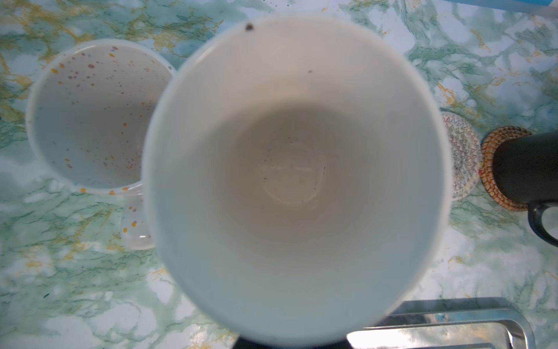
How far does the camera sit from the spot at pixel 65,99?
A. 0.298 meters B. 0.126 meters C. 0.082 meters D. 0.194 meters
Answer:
B
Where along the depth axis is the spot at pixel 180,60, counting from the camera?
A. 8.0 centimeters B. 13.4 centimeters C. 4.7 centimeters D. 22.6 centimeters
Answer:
D
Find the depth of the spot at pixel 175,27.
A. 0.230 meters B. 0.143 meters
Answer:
A
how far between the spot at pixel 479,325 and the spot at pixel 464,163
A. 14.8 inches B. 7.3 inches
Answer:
B
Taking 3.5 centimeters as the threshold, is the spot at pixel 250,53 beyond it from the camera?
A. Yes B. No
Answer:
A
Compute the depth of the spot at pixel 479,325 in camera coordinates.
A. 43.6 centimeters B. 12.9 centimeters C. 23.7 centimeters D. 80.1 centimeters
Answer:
C
